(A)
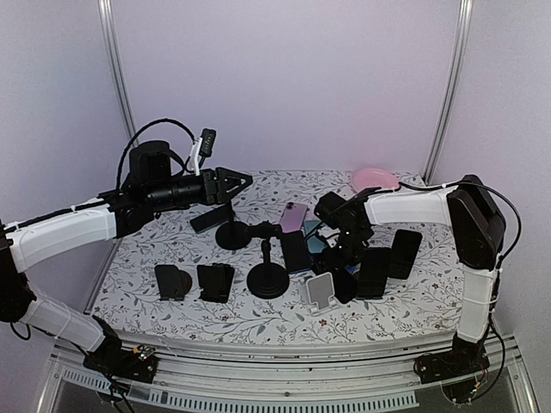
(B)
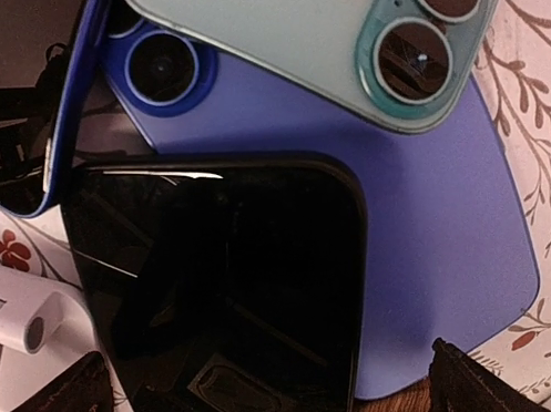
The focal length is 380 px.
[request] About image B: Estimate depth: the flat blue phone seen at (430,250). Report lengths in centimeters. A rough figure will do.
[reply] Approx. 9 cm.
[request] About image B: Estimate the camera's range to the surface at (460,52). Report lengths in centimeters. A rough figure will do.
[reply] Approx. 6 cm.
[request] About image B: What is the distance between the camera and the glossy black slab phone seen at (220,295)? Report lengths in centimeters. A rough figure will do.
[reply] Approx. 9 cm.
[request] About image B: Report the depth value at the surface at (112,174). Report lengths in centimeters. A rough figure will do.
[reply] Approx. 8 cm.
